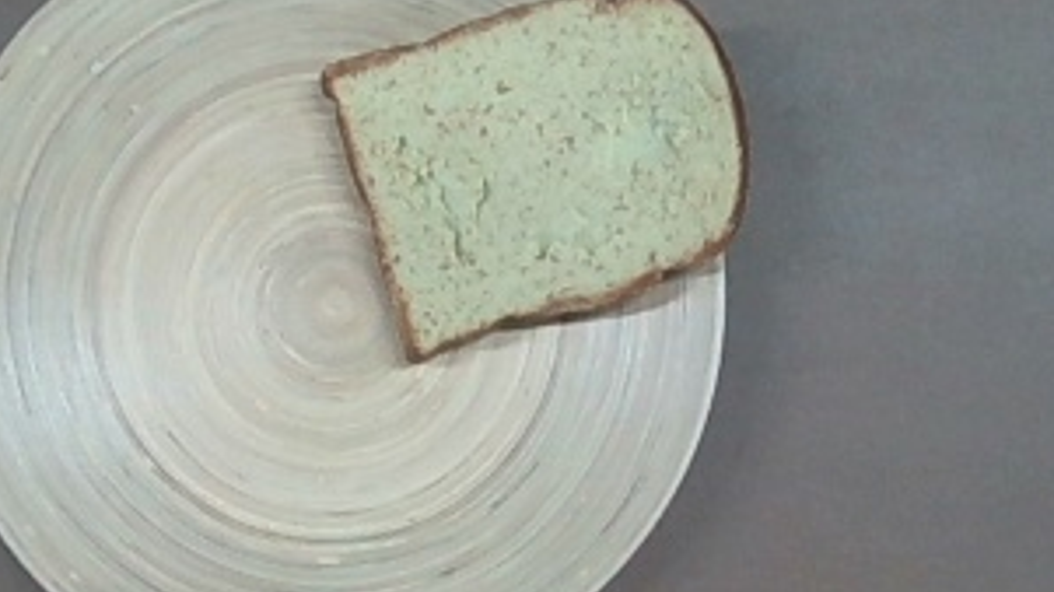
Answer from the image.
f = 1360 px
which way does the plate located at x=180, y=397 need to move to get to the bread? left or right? right
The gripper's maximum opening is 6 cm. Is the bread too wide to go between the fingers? yes
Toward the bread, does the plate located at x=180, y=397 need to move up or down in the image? up
